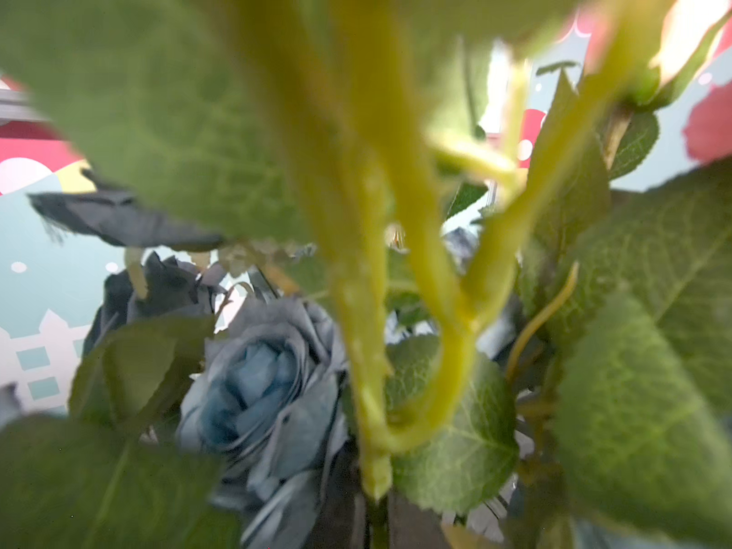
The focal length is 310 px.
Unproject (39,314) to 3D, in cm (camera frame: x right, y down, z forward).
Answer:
(-47.5, 5.5, 46.5)

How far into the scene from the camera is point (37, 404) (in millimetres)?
496

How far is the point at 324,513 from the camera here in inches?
2.52

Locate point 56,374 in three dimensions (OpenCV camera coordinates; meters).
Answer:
(-0.479, 0.145, 0.497)

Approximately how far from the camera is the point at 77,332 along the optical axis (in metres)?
0.495

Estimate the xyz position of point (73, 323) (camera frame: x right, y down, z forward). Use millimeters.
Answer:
(-448, 69, 488)

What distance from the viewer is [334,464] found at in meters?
0.077

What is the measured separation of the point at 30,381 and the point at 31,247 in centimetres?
19.5

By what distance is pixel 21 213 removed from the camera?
16.67 inches

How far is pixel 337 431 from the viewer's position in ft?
0.266

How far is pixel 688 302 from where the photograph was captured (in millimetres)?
59

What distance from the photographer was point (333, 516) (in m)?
0.063

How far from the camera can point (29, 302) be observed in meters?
0.456
